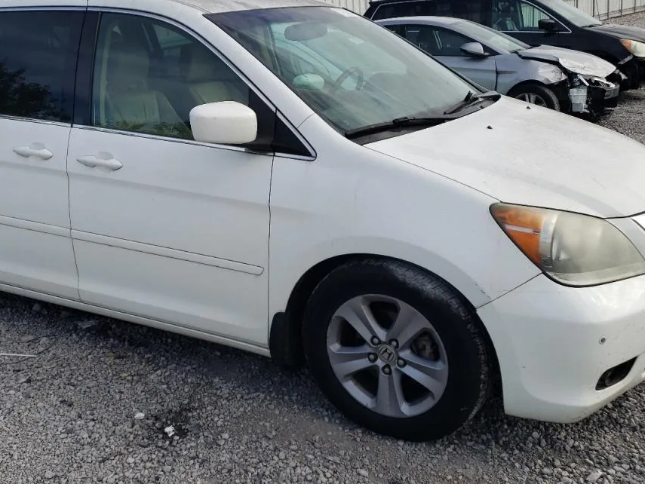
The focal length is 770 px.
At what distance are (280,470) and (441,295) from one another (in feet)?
3.08

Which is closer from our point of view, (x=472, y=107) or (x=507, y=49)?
(x=472, y=107)

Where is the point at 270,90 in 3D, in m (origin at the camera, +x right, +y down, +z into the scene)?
(-0.22, -0.64, 3.21)

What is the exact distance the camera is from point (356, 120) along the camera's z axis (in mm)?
3268

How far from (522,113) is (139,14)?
1.97m

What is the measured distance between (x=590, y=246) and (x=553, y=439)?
2.81 feet

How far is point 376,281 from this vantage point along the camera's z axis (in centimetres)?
295

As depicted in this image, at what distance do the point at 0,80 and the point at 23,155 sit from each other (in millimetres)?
508

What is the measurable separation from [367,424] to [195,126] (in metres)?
1.41

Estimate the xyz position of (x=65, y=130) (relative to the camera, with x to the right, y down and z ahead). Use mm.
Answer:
(-1262, -549, 3666)

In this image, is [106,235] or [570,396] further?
[106,235]

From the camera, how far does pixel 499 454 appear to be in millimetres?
3083

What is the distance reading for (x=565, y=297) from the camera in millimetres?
2719

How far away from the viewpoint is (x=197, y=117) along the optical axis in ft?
9.94

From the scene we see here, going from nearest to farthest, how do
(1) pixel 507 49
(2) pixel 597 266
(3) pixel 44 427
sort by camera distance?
(2) pixel 597 266
(3) pixel 44 427
(1) pixel 507 49

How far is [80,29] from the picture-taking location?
12.2 feet

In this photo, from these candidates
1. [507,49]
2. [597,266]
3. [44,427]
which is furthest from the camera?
[507,49]

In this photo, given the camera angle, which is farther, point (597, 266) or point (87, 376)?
point (87, 376)

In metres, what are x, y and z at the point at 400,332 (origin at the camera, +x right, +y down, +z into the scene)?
(0.30, 0.35, 3.00)

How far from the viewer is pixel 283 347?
3.29 m

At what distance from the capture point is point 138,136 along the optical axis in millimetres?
3474

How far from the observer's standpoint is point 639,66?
1190 centimetres

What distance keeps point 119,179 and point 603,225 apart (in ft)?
6.79
